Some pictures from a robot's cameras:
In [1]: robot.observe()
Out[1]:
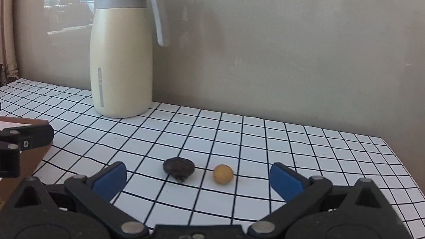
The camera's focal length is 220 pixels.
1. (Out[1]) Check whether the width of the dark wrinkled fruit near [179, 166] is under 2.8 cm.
no
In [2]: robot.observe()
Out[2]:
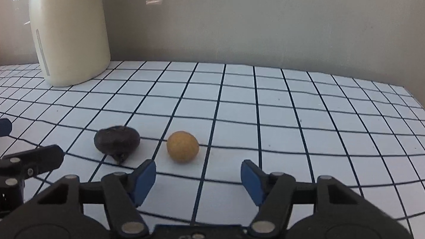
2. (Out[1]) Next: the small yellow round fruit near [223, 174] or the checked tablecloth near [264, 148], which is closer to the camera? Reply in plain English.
When the small yellow round fruit near [223, 174] and the checked tablecloth near [264, 148] are compared by distance to the camera, the closer is the small yellow round fruit.
